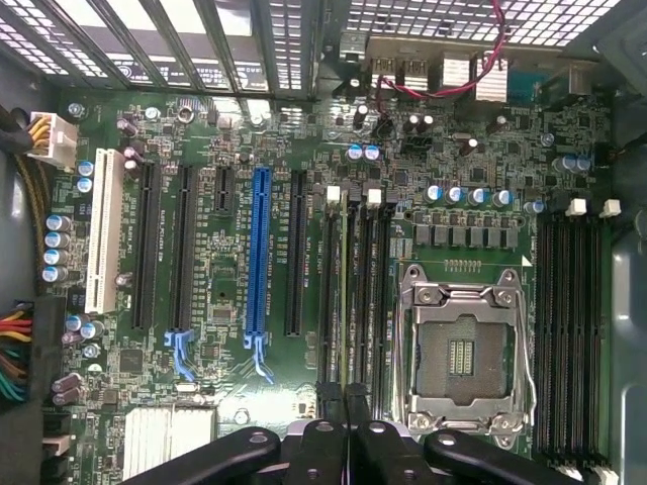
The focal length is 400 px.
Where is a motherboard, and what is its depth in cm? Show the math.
Location: (266, 252)
Edges: (49, 287), (591, 293)
Size in the image = √((591 - 49)² + (293 - 287)²) = 542 px
True size ≈ 30.3 cm
Distance = focal length · true size / size in the image = 400 · 30.3 / 542 = 22.4 cm
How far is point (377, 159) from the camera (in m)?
0.226
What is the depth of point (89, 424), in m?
0.211
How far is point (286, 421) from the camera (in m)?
0.217
